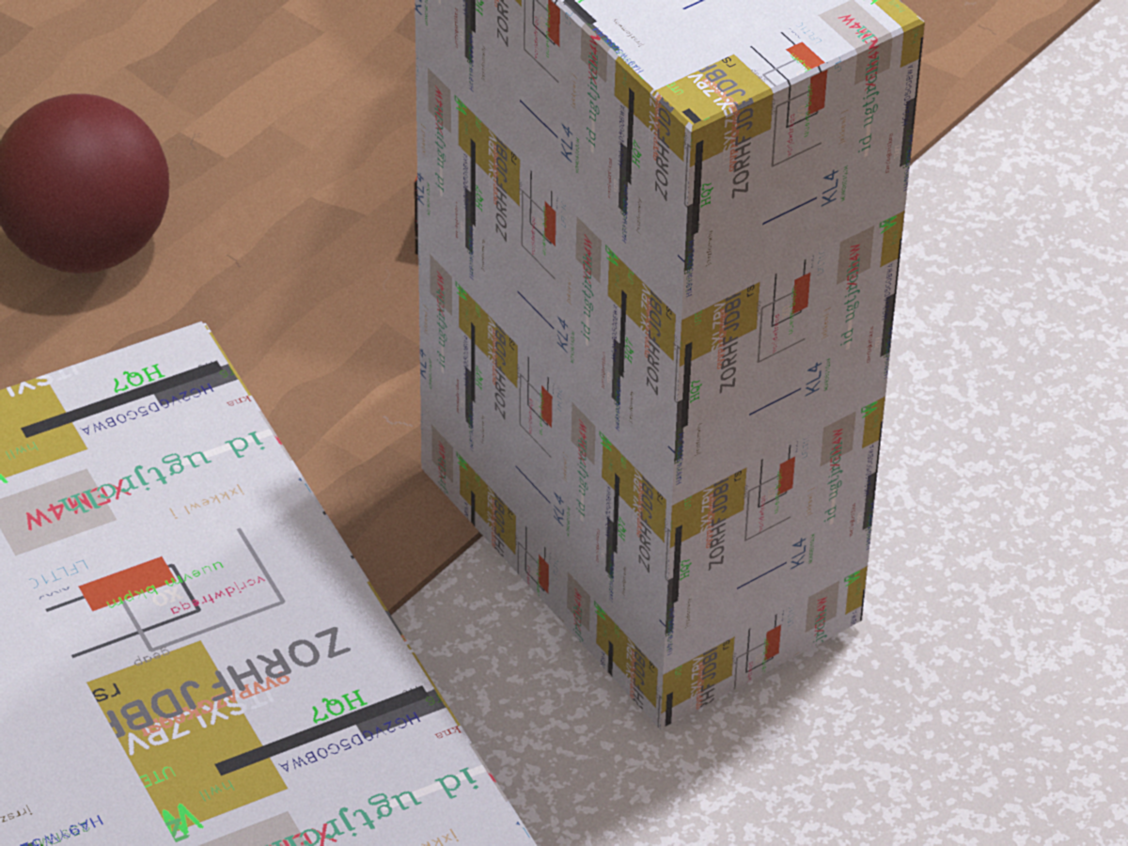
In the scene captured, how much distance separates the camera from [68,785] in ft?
2.91

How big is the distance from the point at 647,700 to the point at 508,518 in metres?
0.06

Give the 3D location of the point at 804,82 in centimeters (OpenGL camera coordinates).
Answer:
(4.7, 6.7, -80.1)

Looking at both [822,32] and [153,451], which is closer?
[822,32]

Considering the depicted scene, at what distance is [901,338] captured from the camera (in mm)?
1012

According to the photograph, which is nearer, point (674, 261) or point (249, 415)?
point (674, 261)

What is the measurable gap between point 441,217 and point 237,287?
4.95 inches

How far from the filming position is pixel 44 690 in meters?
0.90

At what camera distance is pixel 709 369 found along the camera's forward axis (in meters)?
0.84

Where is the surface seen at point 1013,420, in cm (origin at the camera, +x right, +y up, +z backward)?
(10.9, 0.1, -99.4)

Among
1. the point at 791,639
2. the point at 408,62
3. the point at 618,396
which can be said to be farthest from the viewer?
the point at 408,62

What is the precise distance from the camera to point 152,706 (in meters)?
0.90

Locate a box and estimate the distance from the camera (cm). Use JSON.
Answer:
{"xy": [665, 312], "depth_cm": 83.1}

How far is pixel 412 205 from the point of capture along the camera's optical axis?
1.04 meters

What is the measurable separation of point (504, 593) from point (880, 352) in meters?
0.12

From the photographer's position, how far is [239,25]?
1085 millimetres

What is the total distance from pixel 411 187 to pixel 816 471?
0.628 feet

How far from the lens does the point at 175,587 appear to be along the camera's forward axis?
0.93 metres
